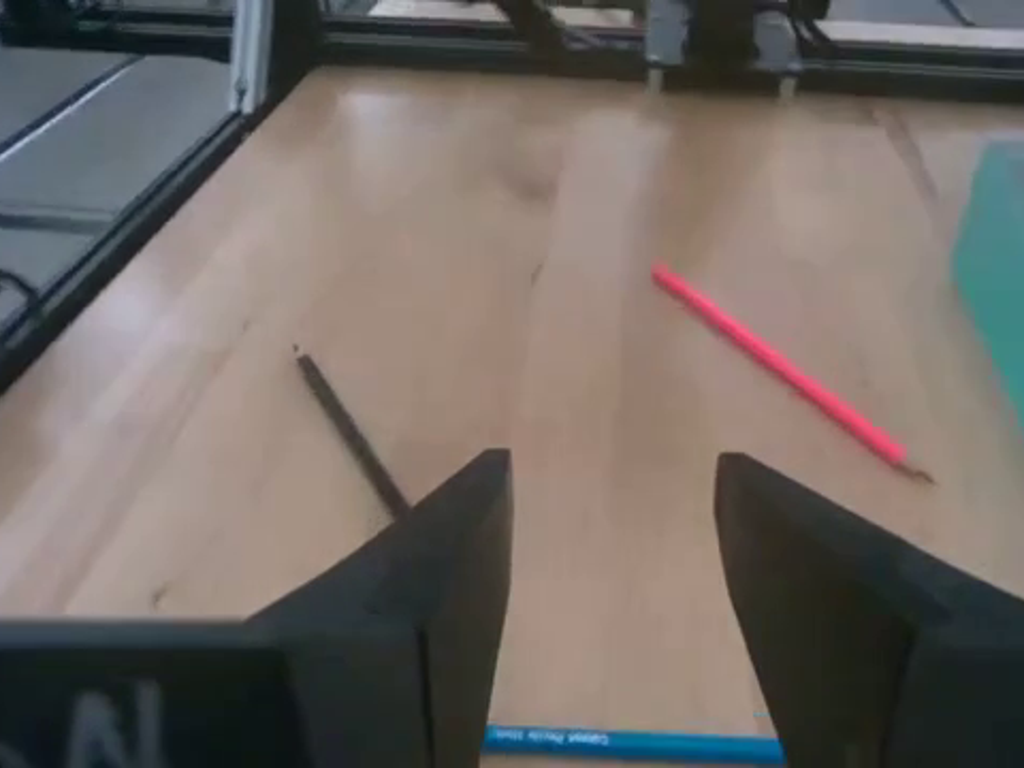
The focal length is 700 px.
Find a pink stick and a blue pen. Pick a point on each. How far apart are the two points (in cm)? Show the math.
Pink stick: pixel (869, 434), depth ≈ 30.1 cm
Blue pen: pixel (513, 739), depth ≈ 21.1 cm
Gap in the image plane ≈ 17.4 cm
Depth gap = 30.1 − 21.1 = 9.0 cm
Total distance = √(gap in the image plane² + depth gap²) = √(17.4² + 9.0²) = 19.6 cm
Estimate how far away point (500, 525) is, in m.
0.088
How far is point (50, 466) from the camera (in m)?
0.289
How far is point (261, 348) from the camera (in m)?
0.344
